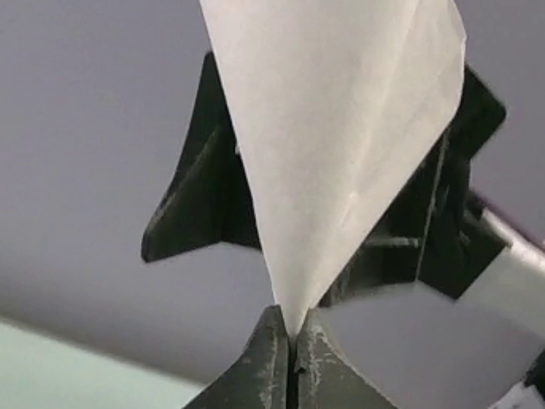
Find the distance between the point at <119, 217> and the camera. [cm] Approximately 84.6 cm.
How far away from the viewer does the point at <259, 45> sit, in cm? Roughly 14.0 cm.
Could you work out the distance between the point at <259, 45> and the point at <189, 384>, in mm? approx 790 mm
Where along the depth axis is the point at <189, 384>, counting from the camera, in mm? Its depth is about 866 mm.
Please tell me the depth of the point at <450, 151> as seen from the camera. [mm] It's about 384 mm away.
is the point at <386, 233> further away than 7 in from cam Yes
